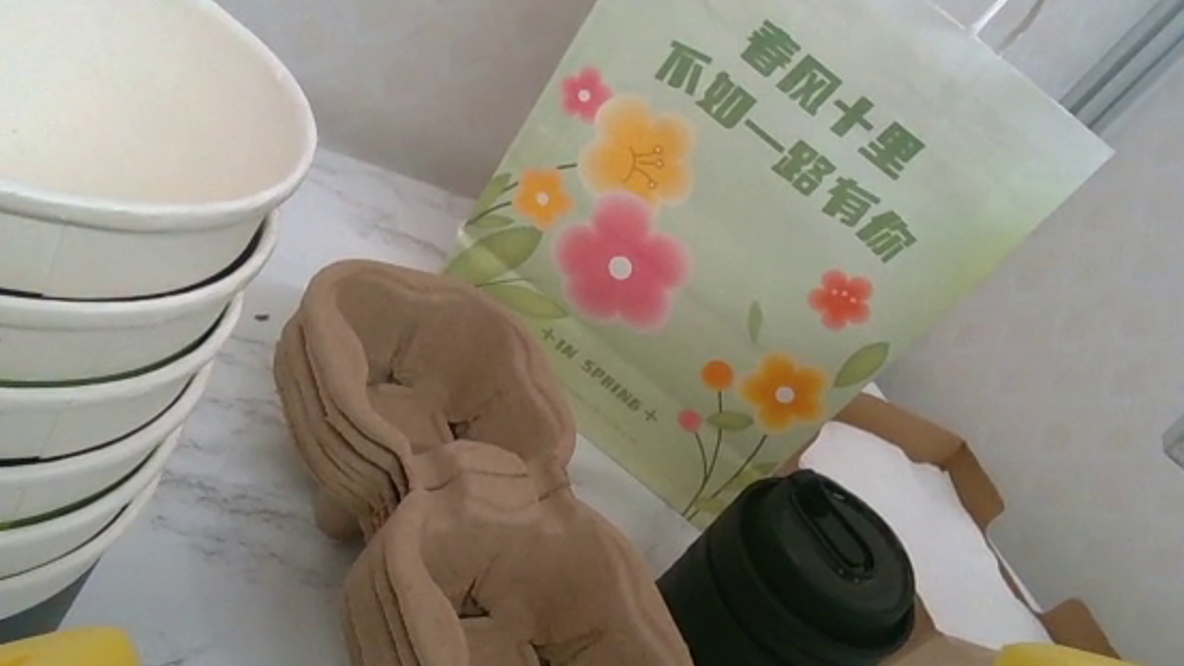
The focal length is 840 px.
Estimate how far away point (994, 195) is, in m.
0.34
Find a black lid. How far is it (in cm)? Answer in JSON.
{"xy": [823, 549], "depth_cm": 33.7}
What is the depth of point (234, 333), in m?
0.38
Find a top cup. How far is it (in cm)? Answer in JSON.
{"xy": [90, 138], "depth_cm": 16.1}
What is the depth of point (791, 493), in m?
0.35
